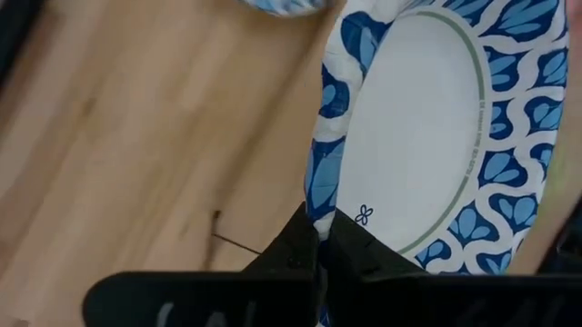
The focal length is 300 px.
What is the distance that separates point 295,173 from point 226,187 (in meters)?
0.083

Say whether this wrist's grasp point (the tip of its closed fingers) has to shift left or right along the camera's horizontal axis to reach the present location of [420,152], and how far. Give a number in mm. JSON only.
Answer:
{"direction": "right", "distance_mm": 61}

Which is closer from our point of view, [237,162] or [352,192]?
[352,192]

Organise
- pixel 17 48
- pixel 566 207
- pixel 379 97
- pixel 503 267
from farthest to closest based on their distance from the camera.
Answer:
pixel 566 207
pixel 17 48
pixel 503 267
pixel 379 97

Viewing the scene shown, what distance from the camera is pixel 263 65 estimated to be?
31.2 cm

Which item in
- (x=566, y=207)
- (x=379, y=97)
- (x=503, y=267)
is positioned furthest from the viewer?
(x=566, y=207)

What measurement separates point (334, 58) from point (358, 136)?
0.068m

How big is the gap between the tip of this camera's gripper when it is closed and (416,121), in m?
0.086

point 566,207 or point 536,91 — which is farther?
point 566,207

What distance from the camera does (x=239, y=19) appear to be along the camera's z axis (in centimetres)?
29.9

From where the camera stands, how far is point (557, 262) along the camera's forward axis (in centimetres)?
45.9

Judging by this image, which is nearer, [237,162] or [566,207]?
[237,162]

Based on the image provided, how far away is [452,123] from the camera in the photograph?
0.168m

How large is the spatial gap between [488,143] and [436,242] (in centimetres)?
6.7

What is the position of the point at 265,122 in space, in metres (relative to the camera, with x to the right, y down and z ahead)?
(-0.030, -0.048, 0.324)

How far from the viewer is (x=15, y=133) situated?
27.0cm

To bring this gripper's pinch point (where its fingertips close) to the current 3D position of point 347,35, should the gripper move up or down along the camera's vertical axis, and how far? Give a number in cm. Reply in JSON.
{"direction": "up", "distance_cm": 5.5}

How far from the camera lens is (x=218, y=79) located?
0.998 feet

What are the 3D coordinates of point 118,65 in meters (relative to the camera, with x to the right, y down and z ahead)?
(-0.168, -0.096, 0.280)

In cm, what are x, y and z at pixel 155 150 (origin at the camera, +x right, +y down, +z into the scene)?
(-14.2, -1.6, 30.1)

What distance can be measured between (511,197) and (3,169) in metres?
0.411

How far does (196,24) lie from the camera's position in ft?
0.952

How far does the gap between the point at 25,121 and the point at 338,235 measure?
1.078ft

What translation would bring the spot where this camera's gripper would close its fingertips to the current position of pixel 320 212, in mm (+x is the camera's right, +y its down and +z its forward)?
(-2, -6, -26)

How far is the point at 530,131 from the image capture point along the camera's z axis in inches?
6.50

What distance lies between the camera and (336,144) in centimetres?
8.1

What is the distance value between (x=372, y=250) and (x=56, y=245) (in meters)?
0.348
